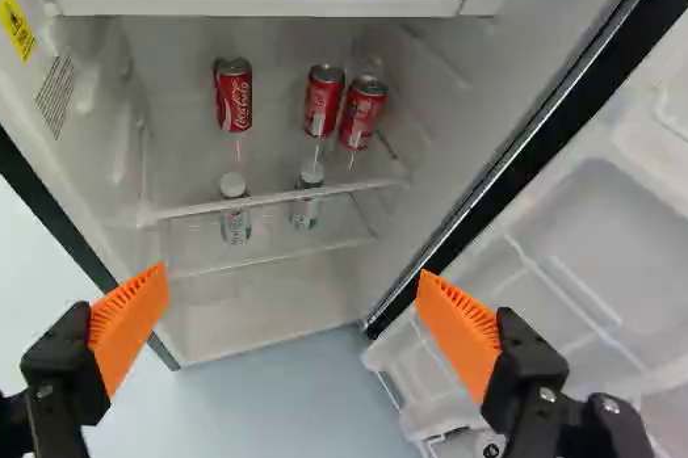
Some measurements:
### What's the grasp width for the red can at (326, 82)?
Width-wise, the red can at (326, 82) comes in at 2.0 in.

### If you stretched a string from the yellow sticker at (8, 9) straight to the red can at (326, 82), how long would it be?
A string stretched from the yellow sticker at (8, 9) to the red can at (326, 82) would measure 14.2 in.

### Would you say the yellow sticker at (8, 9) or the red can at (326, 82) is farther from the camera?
Of the two, the yellow sticker at (8, 9) and the red can at (326, 82), the farther is the red can.

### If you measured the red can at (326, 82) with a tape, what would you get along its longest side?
The actual length of the red can at (326, 82) is close to 4.4 in.

